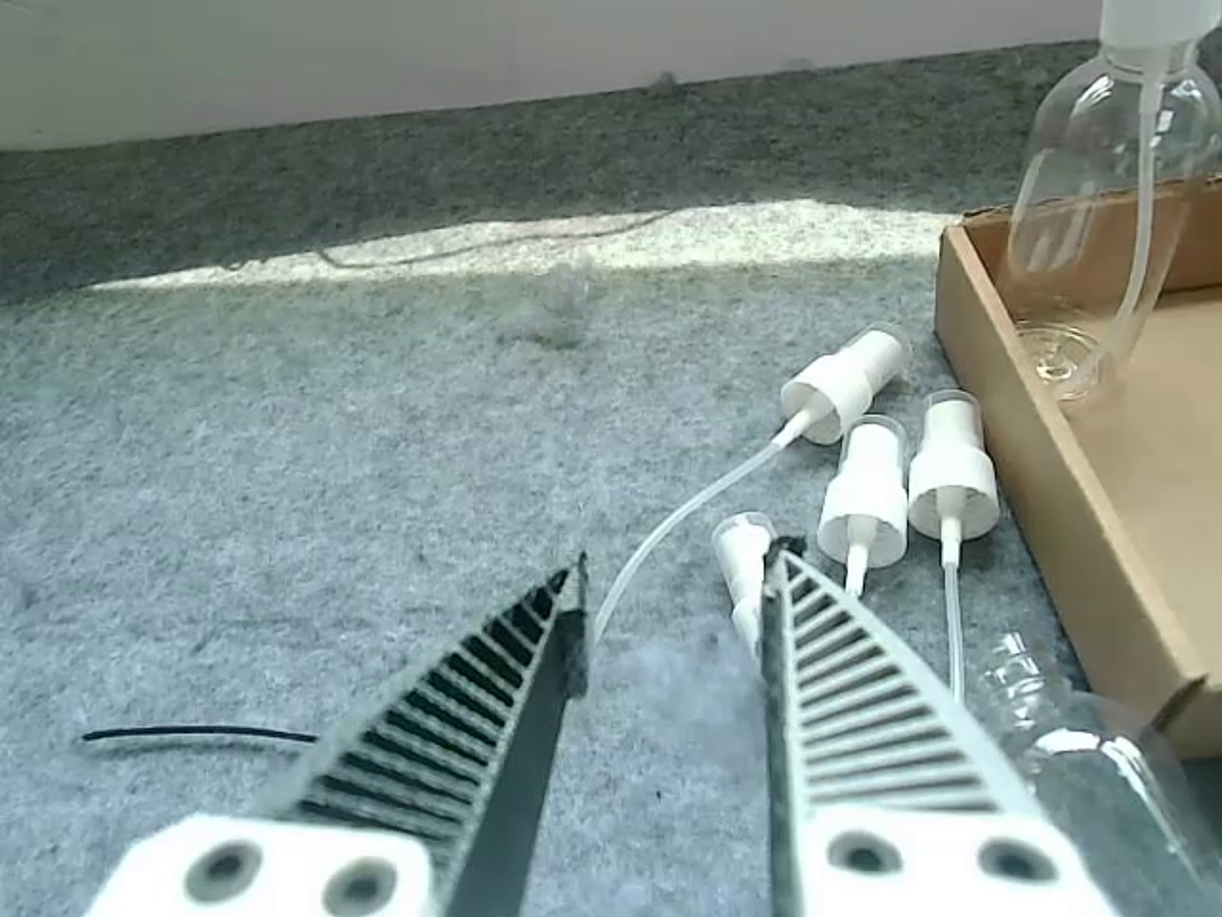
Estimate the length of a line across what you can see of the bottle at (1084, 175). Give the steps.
Real size ≈ 4.2 cm
Opposite edges: (1029, 151), (1185, 219)
Size in the image = √((1185 - 1029)² + (219 - 151)²) = 170 px
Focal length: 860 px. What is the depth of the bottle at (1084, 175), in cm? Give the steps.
Depth = focal length · real size / size in the image = 860 · 4.2 / 170 = 21.2 cm
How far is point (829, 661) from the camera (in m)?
0.10
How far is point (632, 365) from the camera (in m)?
0.30
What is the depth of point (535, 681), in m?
0.11
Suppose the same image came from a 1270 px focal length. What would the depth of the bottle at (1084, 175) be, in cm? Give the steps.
Depth = focal length · real size / size in the image = 1270 · 4.2 / 170 = 31.4 cm
